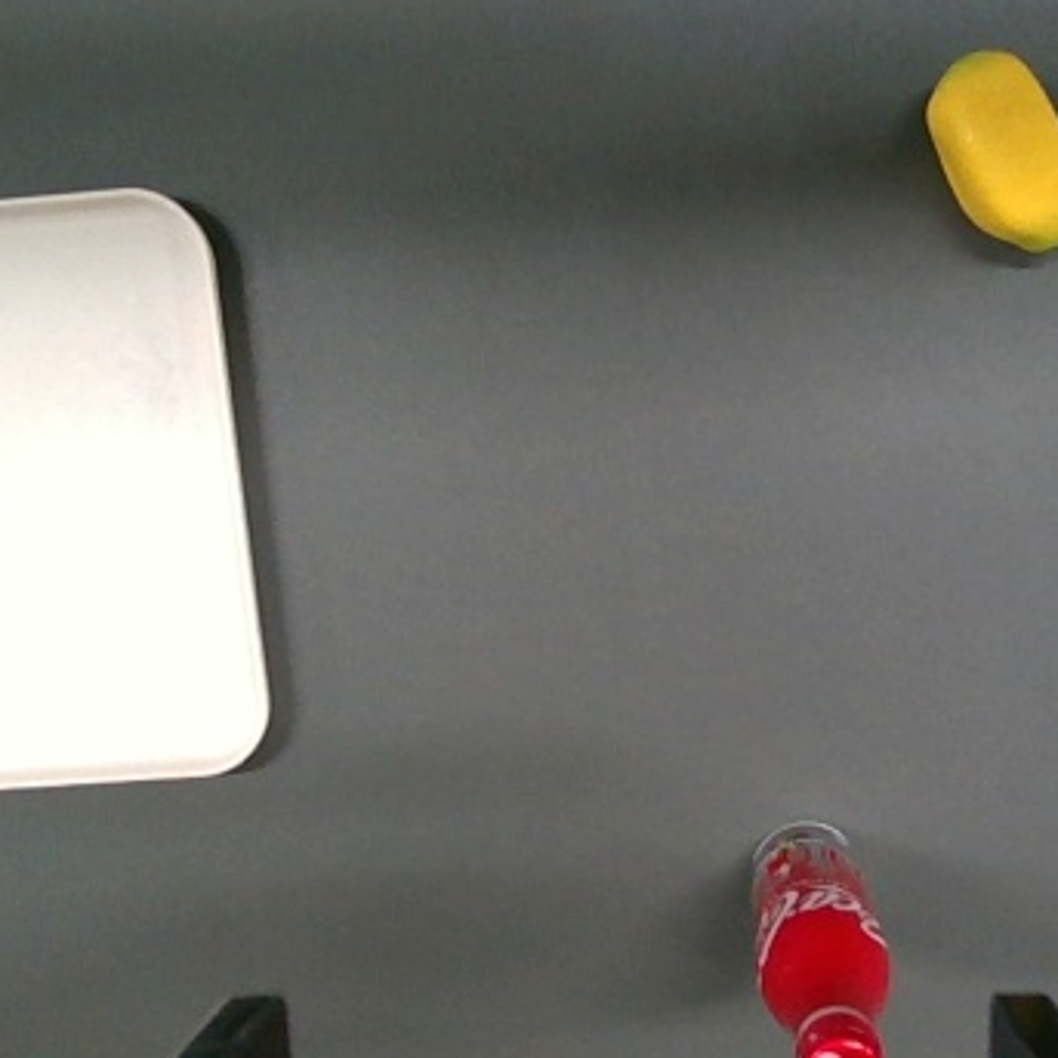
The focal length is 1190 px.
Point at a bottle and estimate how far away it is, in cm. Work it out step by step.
Pixel: (818, 967)
Edges: (756, 971), (892, 965)
Apparent size = √((892 - 756)² + (971 - 965)²) = 136 px
Actual size ≈ 5.0 cm
Distance from the camera = focal length · actual size / apparent size = 1190 · 5.0 / 136 = 43.8 cm
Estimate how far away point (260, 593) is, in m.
0.553
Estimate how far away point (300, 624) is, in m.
0.554
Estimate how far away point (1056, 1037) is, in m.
0.122
